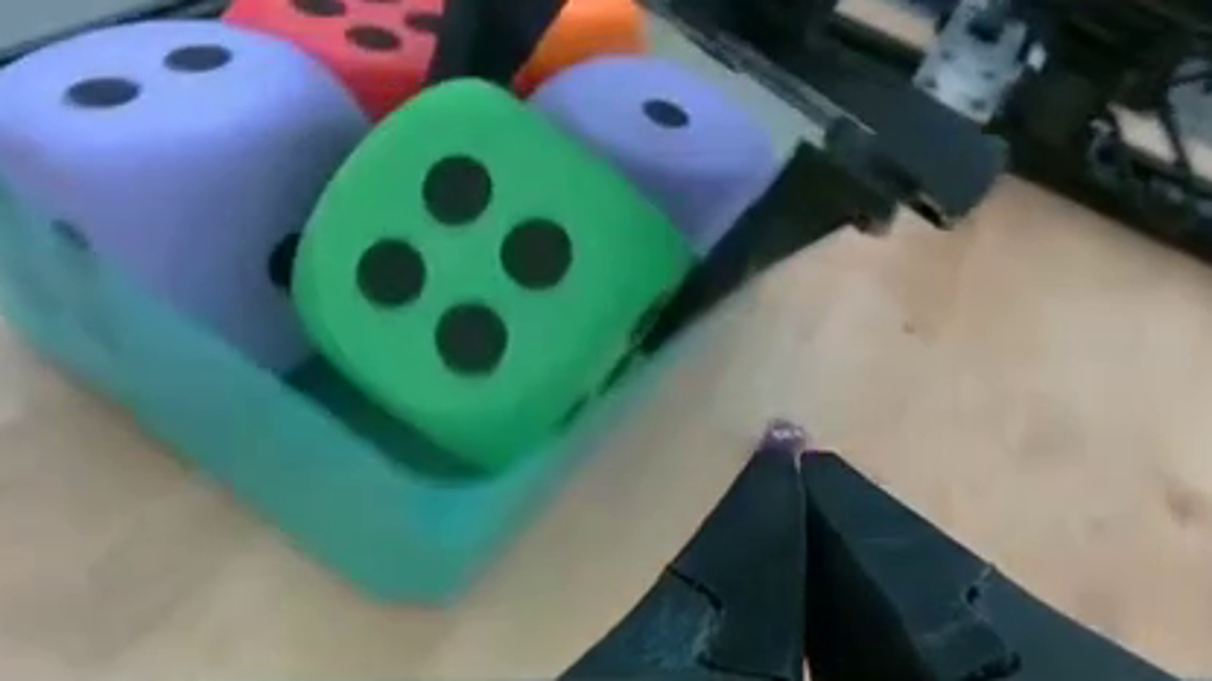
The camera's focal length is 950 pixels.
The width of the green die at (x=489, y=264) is 8.4cm.
